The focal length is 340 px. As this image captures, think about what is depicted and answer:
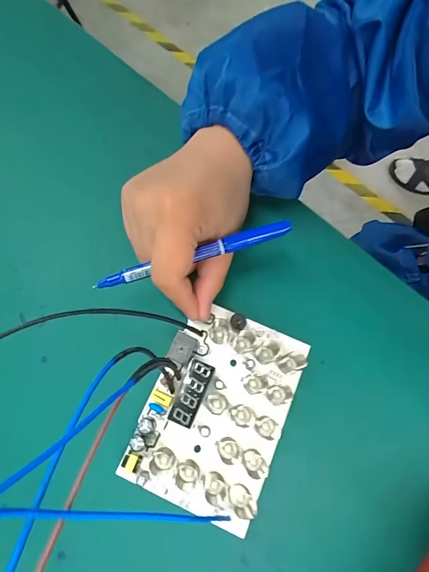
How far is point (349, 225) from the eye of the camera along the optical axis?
3.910ft

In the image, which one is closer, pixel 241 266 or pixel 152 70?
pixel 241 266

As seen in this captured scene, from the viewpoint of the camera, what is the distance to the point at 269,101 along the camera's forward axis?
22.5 cm

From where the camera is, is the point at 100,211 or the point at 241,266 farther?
the point at 100,211

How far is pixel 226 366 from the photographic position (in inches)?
9.45

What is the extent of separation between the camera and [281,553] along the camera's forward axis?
0.213 metres

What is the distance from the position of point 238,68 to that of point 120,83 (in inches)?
6.62

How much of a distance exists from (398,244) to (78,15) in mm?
1456

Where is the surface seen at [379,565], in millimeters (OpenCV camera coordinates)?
(101, 172, 211)

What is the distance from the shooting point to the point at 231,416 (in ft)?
0.754

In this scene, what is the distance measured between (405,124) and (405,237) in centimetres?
24.2

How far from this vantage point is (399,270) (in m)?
0.448

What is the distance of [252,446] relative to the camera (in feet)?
0.732

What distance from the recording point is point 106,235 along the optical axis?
0.499m

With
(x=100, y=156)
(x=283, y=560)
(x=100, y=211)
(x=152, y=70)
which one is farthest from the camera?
(x=152, y=70)

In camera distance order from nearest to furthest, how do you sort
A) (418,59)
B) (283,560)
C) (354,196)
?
(283,560) < (418,59) < (354,196)

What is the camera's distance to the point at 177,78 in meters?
1.419

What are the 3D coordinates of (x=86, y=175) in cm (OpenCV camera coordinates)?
(-16.6, -14.3, 44.6)

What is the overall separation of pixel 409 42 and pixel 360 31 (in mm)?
40

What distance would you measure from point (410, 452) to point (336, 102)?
26.6cm

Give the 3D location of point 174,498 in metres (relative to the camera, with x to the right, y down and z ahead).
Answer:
(-0.025, 0.132, 0.213)

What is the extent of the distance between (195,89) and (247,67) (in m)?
0.044

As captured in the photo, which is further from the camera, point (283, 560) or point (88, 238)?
point (88, 238)
